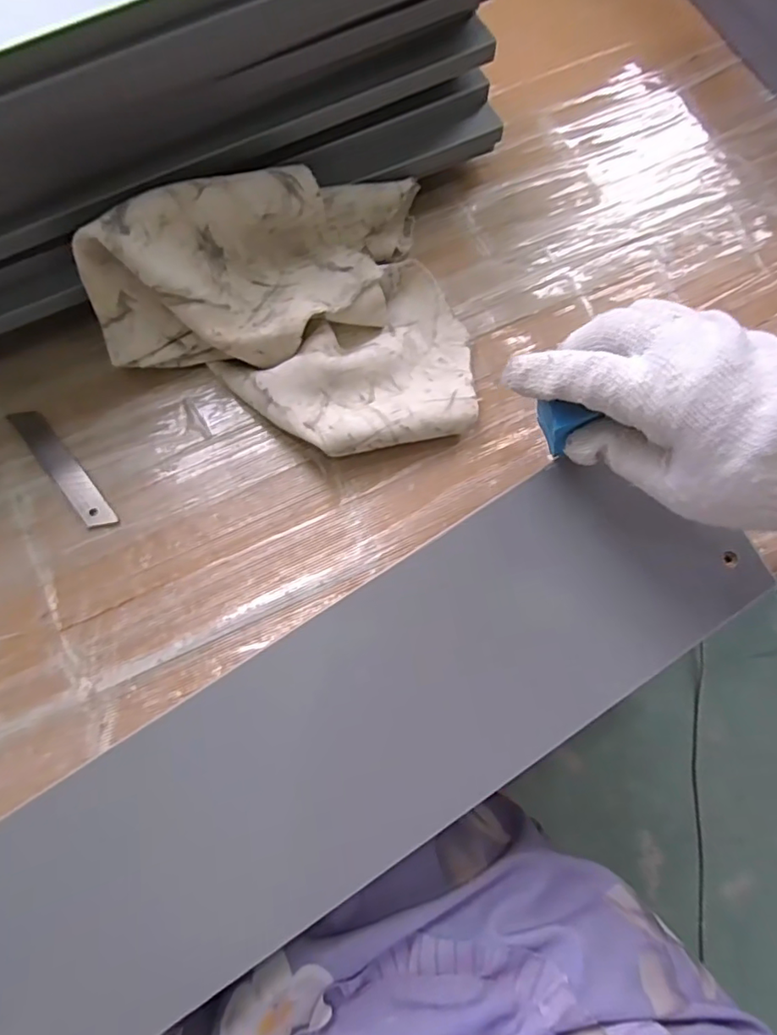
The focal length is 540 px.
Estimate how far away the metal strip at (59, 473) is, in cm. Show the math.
Endpoints: (20, 412), (106, 527)
True span ≈ 8.9 cm
Span in the image = √((106 - 20)² + (527 - 412)²) = 144 px
Depth = focal length · true span / span in the image = 540 · 8.9 / 144 = 33.4 cm
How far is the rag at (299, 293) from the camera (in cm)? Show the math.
Endpoints: (97, 321), (460, 321)
True span ≈ 21.2 cm
Span in the image = 460 - 97 = 363 px
Depth = focal length · true span / span in the image = 540 · 21.2 / 363 = 31.5 cm
